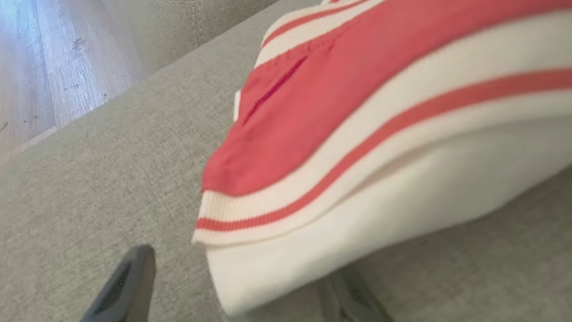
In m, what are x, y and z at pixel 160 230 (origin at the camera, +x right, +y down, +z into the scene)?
(-0.039, 0.021, 0.122)

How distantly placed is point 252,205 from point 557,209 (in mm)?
67

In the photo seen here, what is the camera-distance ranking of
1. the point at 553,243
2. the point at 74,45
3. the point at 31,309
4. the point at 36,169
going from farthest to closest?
the point at 74,45
the point at 36,169
the point at 31,309
the point at 553,243

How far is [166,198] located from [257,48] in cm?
9.1

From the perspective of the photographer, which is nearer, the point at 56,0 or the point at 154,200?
the point at 154,200

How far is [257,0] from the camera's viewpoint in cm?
37.3

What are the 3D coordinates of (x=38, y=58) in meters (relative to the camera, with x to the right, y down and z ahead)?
(-0.792, -0.335, 1.279)

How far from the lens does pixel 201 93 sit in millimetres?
179

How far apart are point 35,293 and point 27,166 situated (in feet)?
0.315

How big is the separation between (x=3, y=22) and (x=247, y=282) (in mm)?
2042

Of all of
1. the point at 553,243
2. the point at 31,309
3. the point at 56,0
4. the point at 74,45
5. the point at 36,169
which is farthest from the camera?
the point at 56,0

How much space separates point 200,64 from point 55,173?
0.086 meters

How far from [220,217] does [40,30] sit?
1665 millimetres

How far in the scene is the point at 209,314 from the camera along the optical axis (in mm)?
96

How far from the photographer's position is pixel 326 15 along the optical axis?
0.495 ft

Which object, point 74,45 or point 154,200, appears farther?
point 74,45

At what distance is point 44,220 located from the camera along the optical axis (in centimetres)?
14.5

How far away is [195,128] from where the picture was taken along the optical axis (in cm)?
15.8

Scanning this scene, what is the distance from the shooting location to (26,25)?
1529 millimetres

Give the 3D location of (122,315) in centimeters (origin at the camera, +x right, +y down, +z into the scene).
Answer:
(-3.1, 3.0, 7.2)

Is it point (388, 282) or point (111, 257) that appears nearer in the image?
point (388, 282)

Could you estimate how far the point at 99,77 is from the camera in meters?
1.064

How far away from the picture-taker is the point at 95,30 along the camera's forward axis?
1.287m
